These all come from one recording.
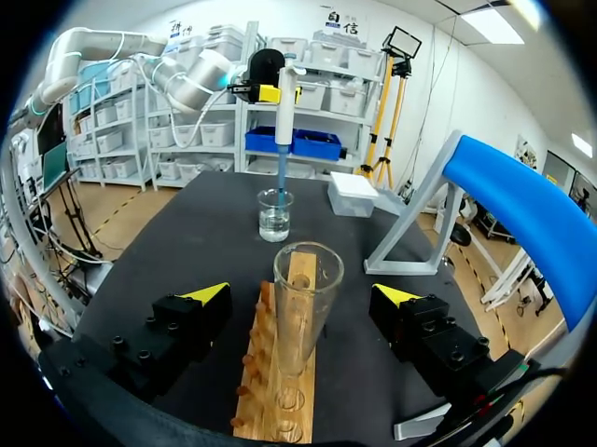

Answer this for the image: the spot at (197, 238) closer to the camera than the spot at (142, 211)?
Yes
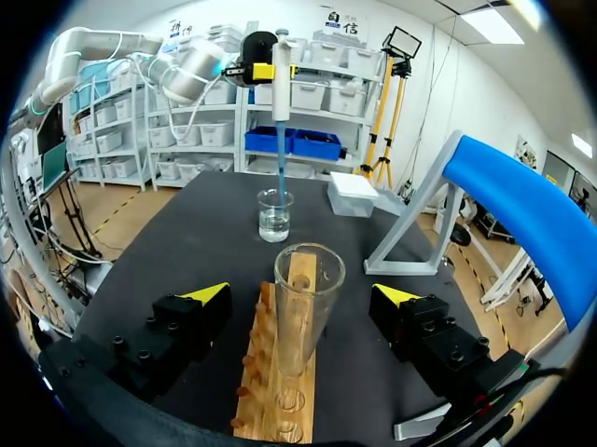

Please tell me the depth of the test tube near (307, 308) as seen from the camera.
Roughly 0.07 m from the viewpoint.
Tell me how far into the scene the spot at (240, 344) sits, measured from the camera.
Roughly 0.20 m from the viewpoint.
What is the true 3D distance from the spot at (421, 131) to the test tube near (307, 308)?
Best guess: 2.63 m.
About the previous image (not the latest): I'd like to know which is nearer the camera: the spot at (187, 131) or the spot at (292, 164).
It's the spot at (187, 131).
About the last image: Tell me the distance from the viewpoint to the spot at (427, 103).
It's about 1.75 m away.
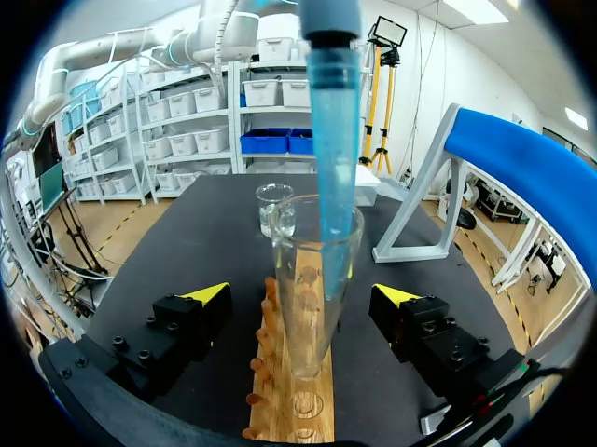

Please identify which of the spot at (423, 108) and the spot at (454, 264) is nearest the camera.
The spot at (454, 264) is closer.
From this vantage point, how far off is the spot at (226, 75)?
That's 1.50 m.
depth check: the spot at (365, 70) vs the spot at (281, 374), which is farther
The spot at (365, 70) lies farther out.
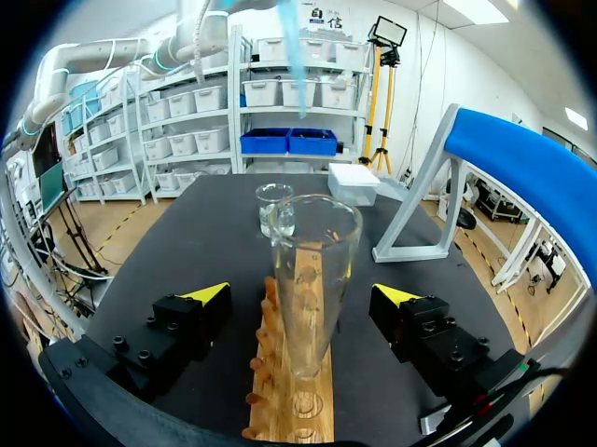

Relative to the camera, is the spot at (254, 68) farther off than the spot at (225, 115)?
No
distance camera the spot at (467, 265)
Approximately 0.29 m.
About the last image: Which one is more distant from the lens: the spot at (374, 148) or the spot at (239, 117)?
The spot at (374, 148), by depth.
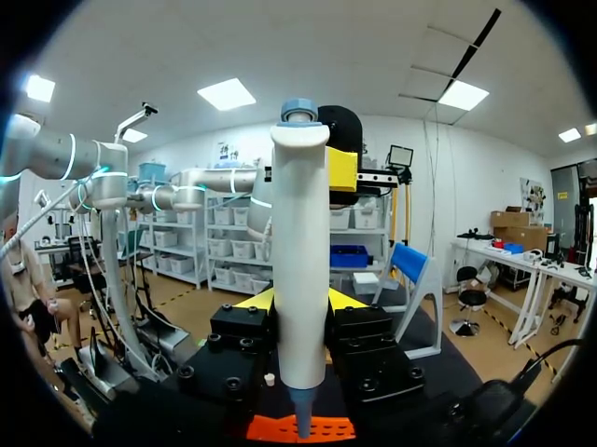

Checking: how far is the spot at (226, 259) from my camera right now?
Estimated at 2.40 m.
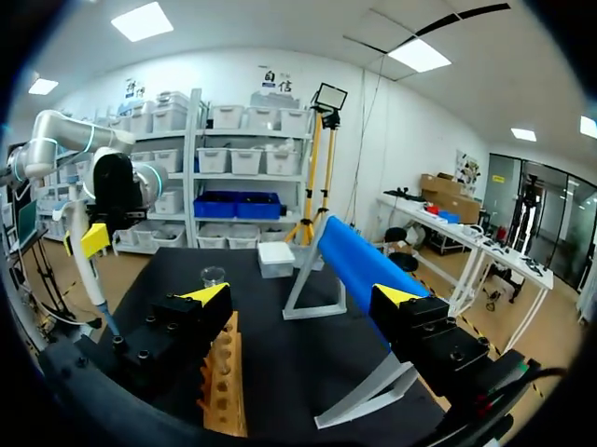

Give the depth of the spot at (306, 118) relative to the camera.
It's about 1.70 m away.
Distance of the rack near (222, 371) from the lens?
It's roughly 0.20 m from the lens.
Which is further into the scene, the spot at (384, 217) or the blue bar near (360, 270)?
The spot at (384, 217), I'd say.
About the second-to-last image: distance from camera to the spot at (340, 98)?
2.20 m or so.
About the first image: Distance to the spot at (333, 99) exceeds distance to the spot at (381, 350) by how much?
The spot at (333, 99) is 1.19 m farther back.
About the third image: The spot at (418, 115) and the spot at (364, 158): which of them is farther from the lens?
Farther: the spot at (418, 115)
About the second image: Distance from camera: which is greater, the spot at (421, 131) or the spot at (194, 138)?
I'd go with the spot at (421, 131).
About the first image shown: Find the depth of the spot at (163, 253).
Looks like 0.29 m.
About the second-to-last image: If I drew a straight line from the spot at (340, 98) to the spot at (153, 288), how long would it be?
Roughly 3.77 m.
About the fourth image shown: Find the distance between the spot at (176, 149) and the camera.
Around 1.64 m.
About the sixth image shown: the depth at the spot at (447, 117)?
That's 2.72 m.
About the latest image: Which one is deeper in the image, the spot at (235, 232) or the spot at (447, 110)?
Looks like the spot at (447, 110).
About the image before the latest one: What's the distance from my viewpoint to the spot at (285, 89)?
Looks like 2.06 m.
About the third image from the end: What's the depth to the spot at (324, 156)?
About 1.66 m from the camera.
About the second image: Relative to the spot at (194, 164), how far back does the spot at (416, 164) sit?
by 0.34 m
